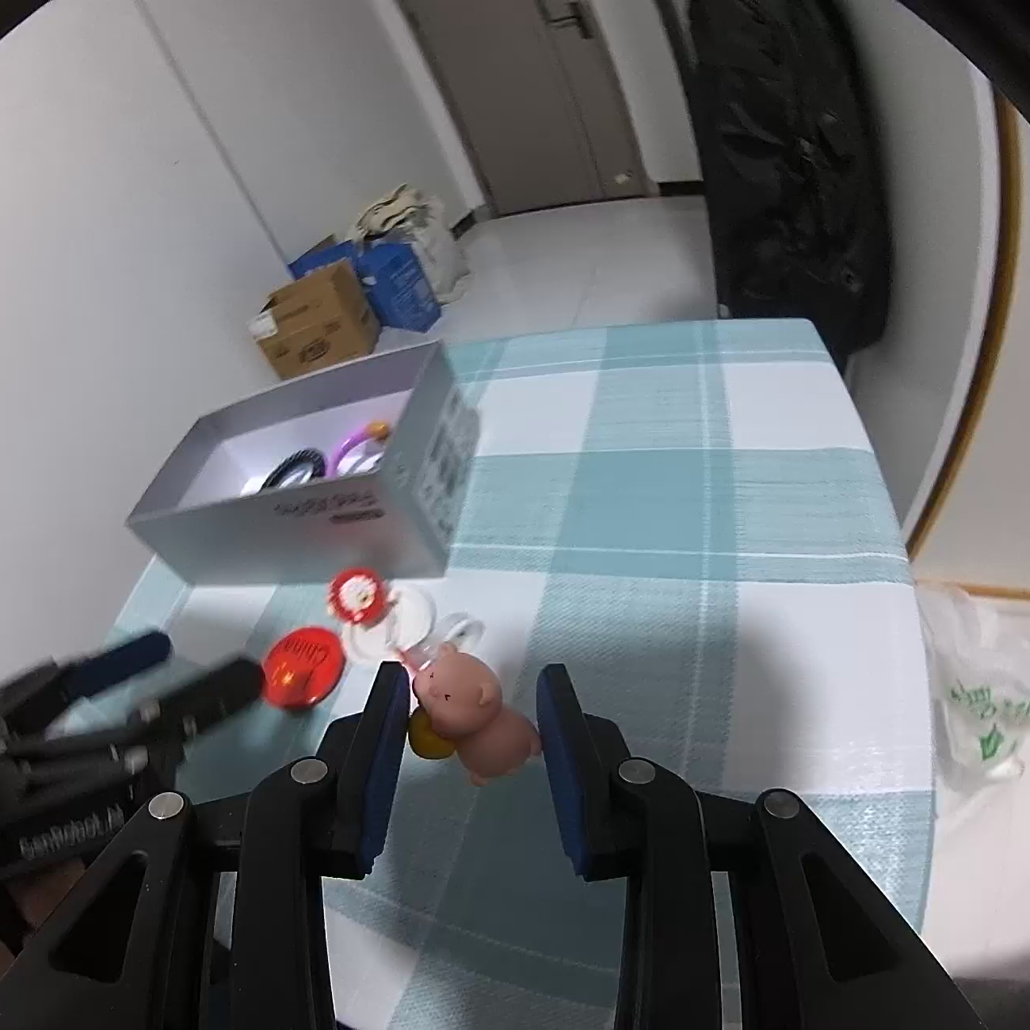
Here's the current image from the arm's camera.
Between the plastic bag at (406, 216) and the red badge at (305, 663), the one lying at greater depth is the plastic bag.
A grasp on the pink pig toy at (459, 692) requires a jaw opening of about 1.8 cm.
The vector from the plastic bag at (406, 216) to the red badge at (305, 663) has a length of 145.8 cm.
